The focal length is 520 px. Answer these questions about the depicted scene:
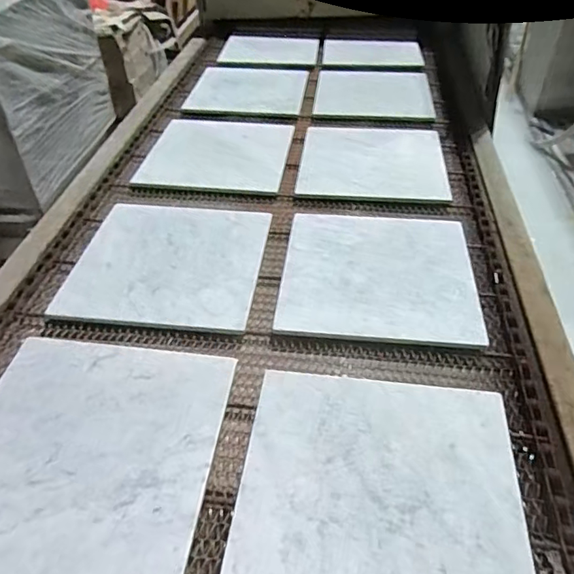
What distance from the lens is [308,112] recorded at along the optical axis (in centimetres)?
129.4

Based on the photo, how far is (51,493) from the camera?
0.571 meters

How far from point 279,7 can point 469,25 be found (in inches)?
25.13

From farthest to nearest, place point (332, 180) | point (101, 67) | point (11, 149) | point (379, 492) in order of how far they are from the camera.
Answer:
point (101, 67) > point (11, 149) > point (332, 180) > point (379, 492)

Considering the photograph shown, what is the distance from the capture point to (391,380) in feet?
2.286

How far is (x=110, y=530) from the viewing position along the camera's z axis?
542 millimetres

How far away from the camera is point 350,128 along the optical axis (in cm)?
121.3

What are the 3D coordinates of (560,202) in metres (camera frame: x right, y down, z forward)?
(1.154, -0.354, 2.185)

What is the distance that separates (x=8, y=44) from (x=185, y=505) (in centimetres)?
164.8

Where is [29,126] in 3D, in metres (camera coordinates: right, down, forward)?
(-0.853, -0.532, 1.718)

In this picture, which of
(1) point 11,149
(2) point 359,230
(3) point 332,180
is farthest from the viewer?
(1) point 11,149

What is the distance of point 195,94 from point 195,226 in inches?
23.37

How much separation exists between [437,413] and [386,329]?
14.9 centimetres

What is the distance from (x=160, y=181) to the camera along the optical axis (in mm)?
1041

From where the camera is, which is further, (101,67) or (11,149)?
(101,67)

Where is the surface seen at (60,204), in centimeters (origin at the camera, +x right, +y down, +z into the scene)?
(-42.8, -15.5, 97.9)

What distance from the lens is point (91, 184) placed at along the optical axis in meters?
1.041

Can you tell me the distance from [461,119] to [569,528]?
1.062 meters

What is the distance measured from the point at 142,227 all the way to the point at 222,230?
0.475 ft

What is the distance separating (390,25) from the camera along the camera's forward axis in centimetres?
165.3

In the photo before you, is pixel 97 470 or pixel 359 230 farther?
pixel 359 230

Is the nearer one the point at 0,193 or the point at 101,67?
the point at 0,193

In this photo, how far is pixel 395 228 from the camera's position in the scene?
2.983ft
